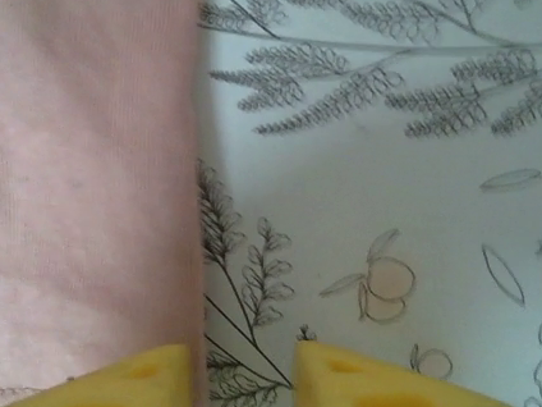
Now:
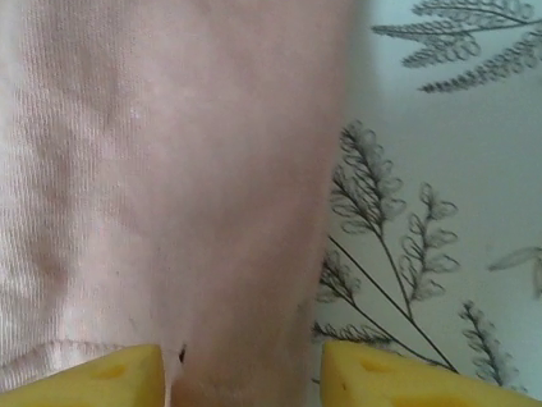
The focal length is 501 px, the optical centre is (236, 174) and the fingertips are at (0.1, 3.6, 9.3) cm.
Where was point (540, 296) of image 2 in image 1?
[364, 318]
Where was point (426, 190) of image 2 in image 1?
[263, 223]
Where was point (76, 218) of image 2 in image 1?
out of view
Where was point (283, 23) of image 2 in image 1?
[129, 69]
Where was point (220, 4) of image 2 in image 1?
[68, 50]
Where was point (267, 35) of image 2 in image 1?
[117, 81]
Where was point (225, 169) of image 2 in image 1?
[85, 209]
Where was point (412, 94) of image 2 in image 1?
[247, 135]
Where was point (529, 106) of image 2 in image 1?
[348, 148]
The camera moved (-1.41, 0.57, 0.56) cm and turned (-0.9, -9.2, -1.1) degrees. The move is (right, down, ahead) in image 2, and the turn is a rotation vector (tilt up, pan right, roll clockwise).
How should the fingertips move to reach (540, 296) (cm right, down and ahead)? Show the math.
Same point in image 1: (364, 318)
Lens distortion: small
Corrected for the turn = (364, 318) rotated by (0.9, 9.2, 1.1) degrees = (450, 321)
Shift in x = 450 - 540 = -90 px
Pixels from centre = 450 - 236 = 214 px
Depth = (focal length * move right - pixels from centre * move ahead) / shift = (501 * (-1.41) - 214 * 0.56) / (-90) = (-706.41 - 119.84) / (-90) = -826.25 / (-90) = 9.2 cm
Right of the camera = (x - centre x) * depth / focal length = (540 - 236) * 9.2 / 501 = 5.6 cm
Down from the camera = (y - centre y) * depth / focal length = (296 - 174) * 9.2 / 501 = 2.2 cm
Offset = (right, down, depth) - fingertips = (5.6, 2.2, 9.2) - (0.1, 3.6, 9.3) = (5.5, -1.4, -0.1) cm
Would the fingertips close on that exact spot? no
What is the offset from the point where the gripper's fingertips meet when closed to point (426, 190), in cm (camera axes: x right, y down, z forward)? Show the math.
Same point in image 1: (263, 223)
Lens distortion: small
Corrected for the turn = (263, 223) rotated by (0.9, 9.2, 1.1) degrees = (344, 217)
Shift in x = 344 - 426 = -82 px
Pixels from centre = 344 - 236 = 108 px
Depth = (focal length * move right - pixels from centre * move ahead) / shift = (501 * (-1.41) - 108 * 0.56) / (-82) = (-706.41 - 60.48) / (-82) = -766.89 / (-82) = 9.4 cm
Right of the camera = (x - centre x) * depth / focal length = (426 - 236) * 9.4 / 501 = 3.6 cm
Down from the camera = (y - centre y) * depth / focal length = (190 - 174) * 9.4 / 501 = 0.3 cm
Offset = (right, down, depth) - fingertips = (3.6, 0.3, 9.4) - (0.1, 3.6, 9.3) = (3.5, -3.3, 0.1) cm
Would the fingertips close on that exact spot? no
